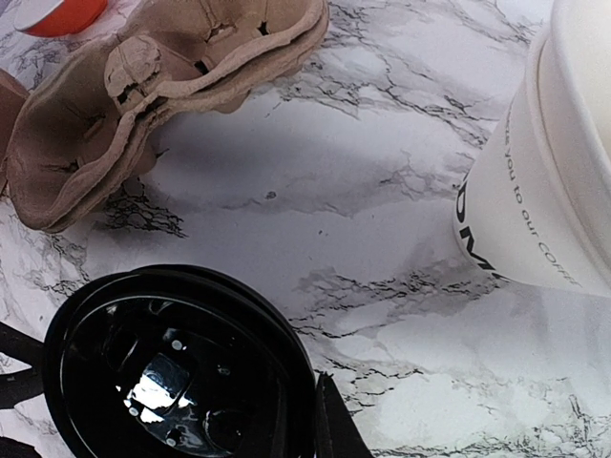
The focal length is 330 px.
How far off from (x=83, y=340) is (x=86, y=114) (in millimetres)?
163

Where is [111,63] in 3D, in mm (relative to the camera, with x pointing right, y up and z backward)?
(-100, 88, -143)

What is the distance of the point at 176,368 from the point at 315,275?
0.089 metres

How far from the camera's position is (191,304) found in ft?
0.282

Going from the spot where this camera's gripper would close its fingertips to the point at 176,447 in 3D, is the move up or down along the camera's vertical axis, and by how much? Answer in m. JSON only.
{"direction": "down", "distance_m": 0.027}

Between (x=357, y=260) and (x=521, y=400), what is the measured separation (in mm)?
128

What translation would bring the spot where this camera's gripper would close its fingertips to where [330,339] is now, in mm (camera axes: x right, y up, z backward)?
(16, -6, -67)

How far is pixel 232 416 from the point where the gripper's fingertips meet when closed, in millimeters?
25

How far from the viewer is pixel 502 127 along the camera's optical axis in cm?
8.7

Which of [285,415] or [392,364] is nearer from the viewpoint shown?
[285,415]

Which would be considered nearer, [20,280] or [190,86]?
[190,86]

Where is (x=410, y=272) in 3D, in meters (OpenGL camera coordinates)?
(0.058, -0.023, -0.161)

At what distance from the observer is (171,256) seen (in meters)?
0.182

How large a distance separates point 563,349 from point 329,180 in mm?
171

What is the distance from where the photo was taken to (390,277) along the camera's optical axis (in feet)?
0.532

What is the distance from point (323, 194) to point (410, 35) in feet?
0.413

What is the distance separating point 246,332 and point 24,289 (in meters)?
0.238

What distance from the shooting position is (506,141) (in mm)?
80

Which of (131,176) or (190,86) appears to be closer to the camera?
(190,86)

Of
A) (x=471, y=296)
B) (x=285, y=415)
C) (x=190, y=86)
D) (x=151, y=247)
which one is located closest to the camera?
(x=285, y=415)

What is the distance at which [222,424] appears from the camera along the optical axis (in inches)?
3.75

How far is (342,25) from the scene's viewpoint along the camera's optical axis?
0.194m

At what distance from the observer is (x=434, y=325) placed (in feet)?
0.505

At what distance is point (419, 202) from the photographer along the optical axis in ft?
0.545

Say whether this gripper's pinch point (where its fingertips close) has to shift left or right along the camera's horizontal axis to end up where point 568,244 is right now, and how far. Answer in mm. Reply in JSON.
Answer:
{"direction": "right", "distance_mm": 62}

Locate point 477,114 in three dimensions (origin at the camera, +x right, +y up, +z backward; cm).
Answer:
(10.8, 6.7, -17.0)

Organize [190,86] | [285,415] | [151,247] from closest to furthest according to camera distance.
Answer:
[285,415] → [190,86] → [151,247]
